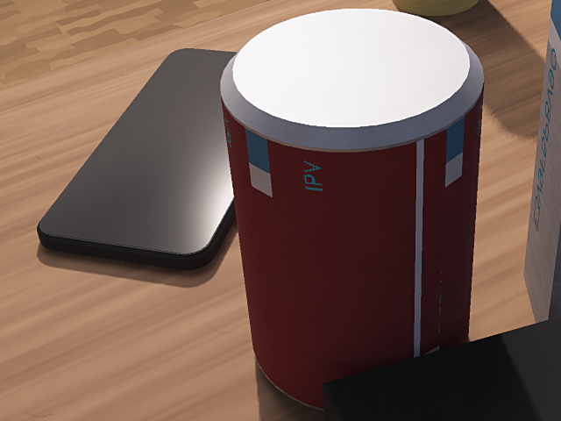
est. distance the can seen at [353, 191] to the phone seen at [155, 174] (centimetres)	17.5
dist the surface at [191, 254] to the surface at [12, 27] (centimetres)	216.7
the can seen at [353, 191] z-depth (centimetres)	25.8
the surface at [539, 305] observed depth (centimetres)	33.5
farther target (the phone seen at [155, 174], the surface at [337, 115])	phone seen at [155, 174]
